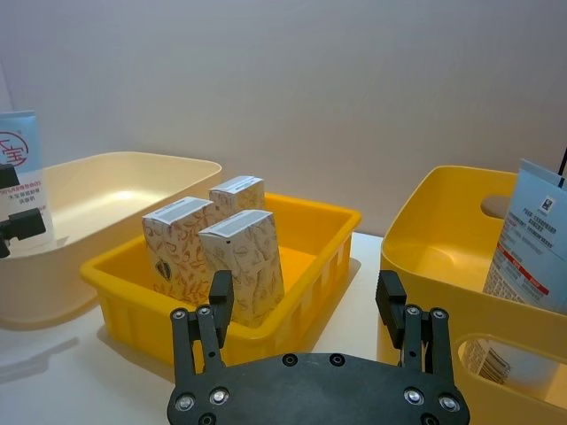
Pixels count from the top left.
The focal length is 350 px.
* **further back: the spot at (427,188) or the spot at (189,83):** the spot at (189,83)
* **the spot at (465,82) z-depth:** 0.408 m
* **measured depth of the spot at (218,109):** 0.549 m
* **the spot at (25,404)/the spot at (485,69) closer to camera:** the spot at (25,404)
